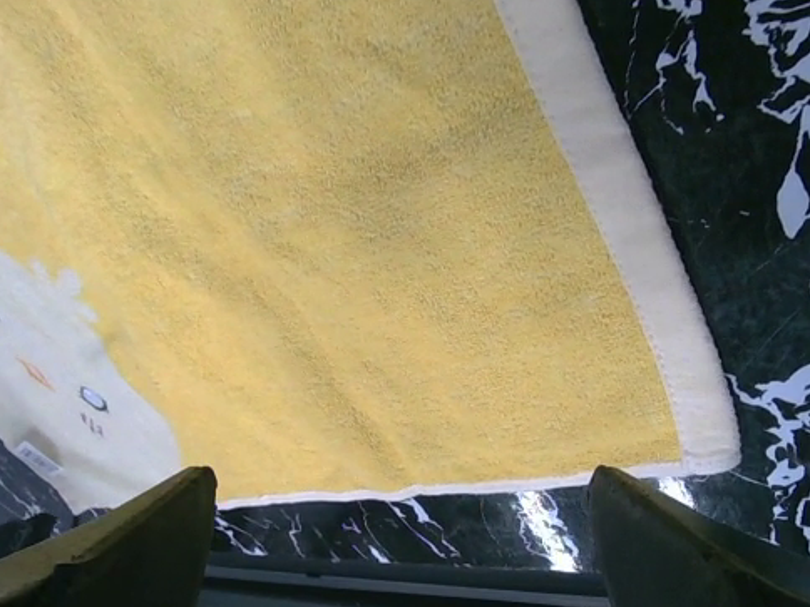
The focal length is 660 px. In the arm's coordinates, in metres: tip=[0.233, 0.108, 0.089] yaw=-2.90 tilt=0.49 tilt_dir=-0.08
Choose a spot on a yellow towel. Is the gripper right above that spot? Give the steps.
Yellow towel: pixel (276, 238)
Going straight down, the gripper lands at: (519, 305)
Gap right in the image ≈ -0.089 m
Gap up in the image ≈ 0.004 m
Image right, in the arm's axes = (cos(yaw), sin(yaw)) = (cos(-2.90), sin(-2.90)) = (-0.971, -0.239)
Image up, in the arm's axes = (-sin(yaw), cos(yaw)) = (0.239, -0.971)
Move = gap right · image right + gap up · image up = -0.089 · (-0.971, -0.239) + 0.004 · (0.239, -0.971) = (0.087, 0.017) m
Target = tip + move = (0.233, 0.108) + (0.087, 0.017) = (0.320, 0.125) m
Distance to move = √(0.087² + 0.017²) = 0.089 m
Lined up (within 0.02 m)? 0.089 ≥ 0.02, so no
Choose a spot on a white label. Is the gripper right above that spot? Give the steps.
White label: pixel (24, 448)
Going straight down, the gripper lands at: (519, 305)
Gap right in the image ≈ -0.343 m
Gap up in the image ≈ -0.217 m
Image right, in the arm's axes = (cos(yaw), sin(yaw)) = (cos(-2.90), sin(-2.90)) = (-0.971, -0.239)
Image up, in the arm's axes = (-sin(yaw), cos(yaw)) = (0.239, -0.971)
Move = gap right · image right + gap up · image up = -0.343 · (-0.971, -0.239) + (-0.217) · (0.239, -0.971) = (0.281, 0.293) m
Target = tip + move = (0.233, 0.108) + (0.281, 0.293) = (0.514, 0.401) m
Distance to move = √(0.281² + 0.293²) = 0.406 m
Lined up (within 0.02 m)? 0.406 ≥ 0.02, so no
